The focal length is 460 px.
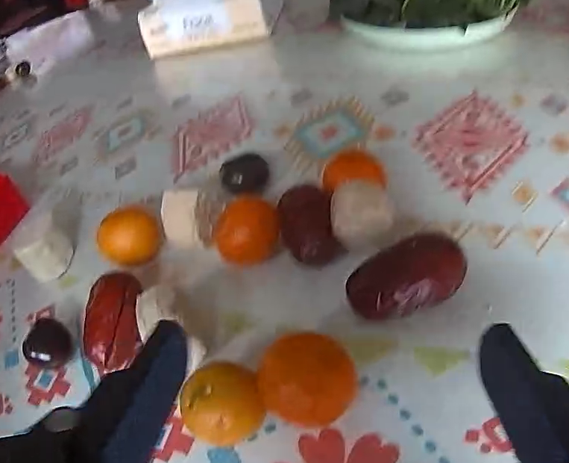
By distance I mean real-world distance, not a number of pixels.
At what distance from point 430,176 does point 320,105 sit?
113 mm

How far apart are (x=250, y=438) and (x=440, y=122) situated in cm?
21.9

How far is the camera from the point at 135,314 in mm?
207

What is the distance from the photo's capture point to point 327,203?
0.727 feet

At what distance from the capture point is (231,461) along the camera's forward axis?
0.17 m

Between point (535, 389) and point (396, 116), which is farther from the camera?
point (396, 116)

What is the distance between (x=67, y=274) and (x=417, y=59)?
11.94 inches

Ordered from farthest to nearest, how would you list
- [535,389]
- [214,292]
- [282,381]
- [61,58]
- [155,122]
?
[61,58] → [155,122] → [214,292] → [282,381] → [535,389]

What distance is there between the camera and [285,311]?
21.1 cm

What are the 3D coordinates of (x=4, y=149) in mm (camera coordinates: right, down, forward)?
(-310, -83, 431)

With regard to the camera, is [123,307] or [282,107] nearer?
[123,307]

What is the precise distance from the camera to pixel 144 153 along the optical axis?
338 millimetres

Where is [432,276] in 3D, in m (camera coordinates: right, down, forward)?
(0.058, 0.018, 0.174)

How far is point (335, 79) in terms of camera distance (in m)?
0.34

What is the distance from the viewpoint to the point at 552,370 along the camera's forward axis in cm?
15.5

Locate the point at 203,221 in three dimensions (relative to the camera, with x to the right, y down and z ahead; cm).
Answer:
(-4.2, -0.5, 23.5)

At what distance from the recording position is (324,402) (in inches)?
5.97

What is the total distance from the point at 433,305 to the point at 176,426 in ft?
0.40

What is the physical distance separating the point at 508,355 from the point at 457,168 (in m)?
0.17

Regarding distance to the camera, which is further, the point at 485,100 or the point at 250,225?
the point at 485,100

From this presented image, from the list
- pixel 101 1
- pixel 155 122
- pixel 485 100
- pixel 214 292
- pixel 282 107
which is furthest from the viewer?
pixel 101 1

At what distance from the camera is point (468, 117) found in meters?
0.27

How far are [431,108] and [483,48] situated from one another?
0.10m
